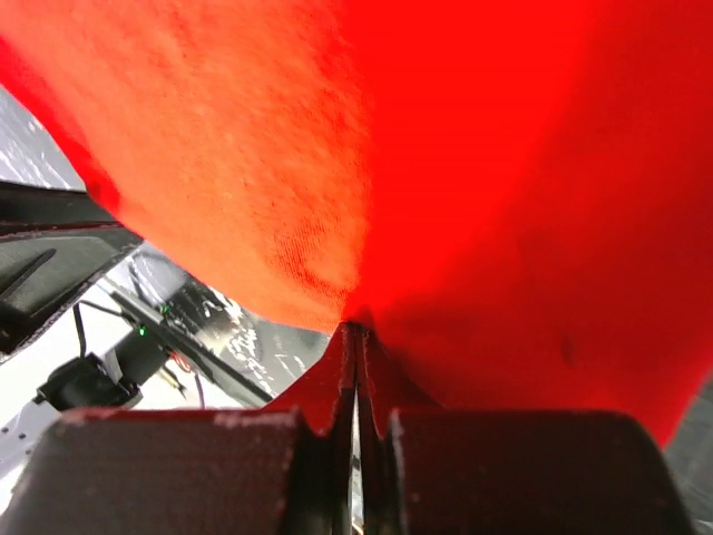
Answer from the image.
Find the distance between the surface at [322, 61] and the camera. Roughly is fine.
9 cm.
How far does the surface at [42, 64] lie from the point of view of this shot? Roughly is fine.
16 cm.
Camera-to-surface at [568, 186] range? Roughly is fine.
8 cm.
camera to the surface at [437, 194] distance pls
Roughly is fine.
9 cm.
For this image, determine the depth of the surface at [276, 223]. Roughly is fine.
13 cm.
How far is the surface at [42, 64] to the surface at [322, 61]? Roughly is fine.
13 cm.
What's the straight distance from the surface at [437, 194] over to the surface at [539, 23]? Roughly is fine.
4 cm.
